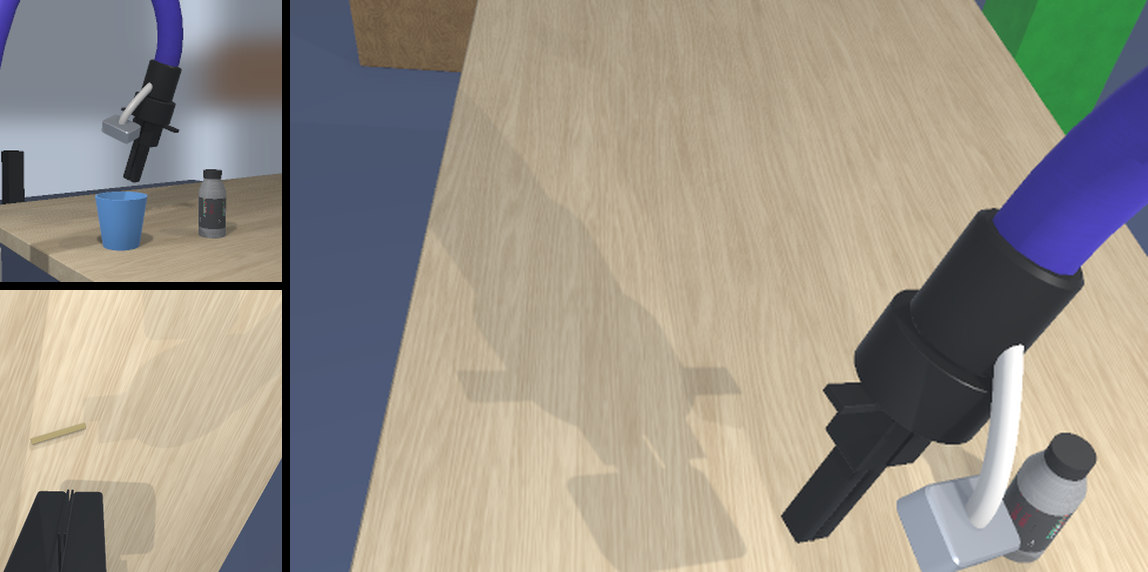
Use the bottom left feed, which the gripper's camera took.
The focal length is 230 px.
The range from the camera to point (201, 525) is 11.3 in.
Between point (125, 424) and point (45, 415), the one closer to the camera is point (45, 415).
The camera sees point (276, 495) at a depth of 76.9 in.
